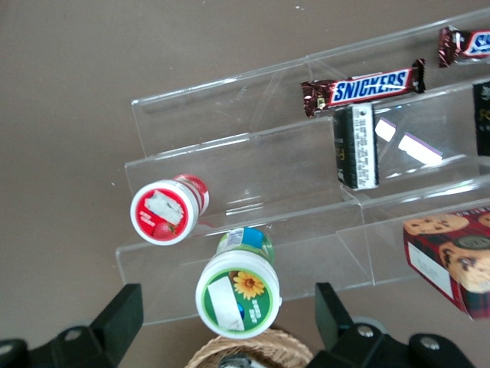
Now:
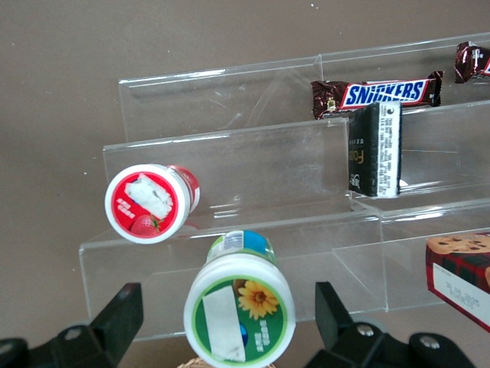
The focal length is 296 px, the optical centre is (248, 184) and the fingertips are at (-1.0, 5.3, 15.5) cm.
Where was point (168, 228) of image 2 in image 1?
[182, 232]
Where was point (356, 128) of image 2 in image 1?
[337, 128]
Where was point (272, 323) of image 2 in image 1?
[261, 302]
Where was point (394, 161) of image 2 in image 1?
[370, 156]
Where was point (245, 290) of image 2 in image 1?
[238, 278]
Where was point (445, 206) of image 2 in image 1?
[418, 192]
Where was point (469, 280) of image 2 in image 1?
[430, 257]
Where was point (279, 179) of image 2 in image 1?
[276, 177]
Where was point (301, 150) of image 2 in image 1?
[293, 150]
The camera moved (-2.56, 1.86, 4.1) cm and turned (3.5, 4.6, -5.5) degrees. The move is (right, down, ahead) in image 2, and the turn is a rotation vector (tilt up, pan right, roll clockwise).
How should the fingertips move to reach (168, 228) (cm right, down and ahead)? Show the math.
Match in image 1: (182, 232)
Lens distortion: small
Corrected for the turn = (182, 232) rotated by (-3.5, -4.6, 5.5) degrees = (150, 244)
Parallax in x = 150 - 168 = -18 px
Pixels from centre = 150 - 248 = -98 px
Depth = (focal length * move right - pixels from centre * move ahead) / parallax = (296 * (-2.56) - (-98) * 4.1) / (-18) = (-757.76 - (-401.8)) / (-18) = -355.96 / (-18) = 19.8 cm
Right of the camera = (x - centre x) * depth / focal length = (168 - 248) * 19.8 / 296 = -5.4 cm
Down from the camera = (y - centre y) * depth / focal length = (228 - 184) * 19.8 / 296 = 2.9 cm
Offset = (right, down, depth) - fingertips = (-5.4, 2.9, 19.8) - (-1.0, 5.3, 15.5) = (-4.4, -2.4, 4.3) cm
If I closed now, would that point be between the fingertips? no
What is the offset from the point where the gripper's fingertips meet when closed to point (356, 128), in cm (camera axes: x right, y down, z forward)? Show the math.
Match in image 1: (337, 128)
Lens distortion: small
Corrected for the turn = (337, 128) rotated by (-3.5, -4.6, 5.5) degrees = (315, 155)
Parallax in x = 315 - 356 = -41 px
Pixels from centre = 315 - 248 = 67 px
Depth = (focal length * move right - pixels from centre * move ahead) / parallax = (296 * (-2.56) - 67 * 4.1) / (-41) = (-757.76 - 274.7) / (-41) = -1032.46 / (-41) = 25.2 cm
Right of the camera = (x - centre x) * depth / focal length = (356 - 248) * 25.2 / 296 = 9.2 cm
Down from the camera = (y - centre y) * depth / focal length = (128 - 184) * 25.2 / 296 = -4.8 cm
Offset = (right, down, depth) - fingertips = (9.2, -4.8, 25.2) - (-1.0, 5.3, 15.5) = (10.2, -10.1, 9.7) cm
If I closed now, would that point be between the fingertips? no
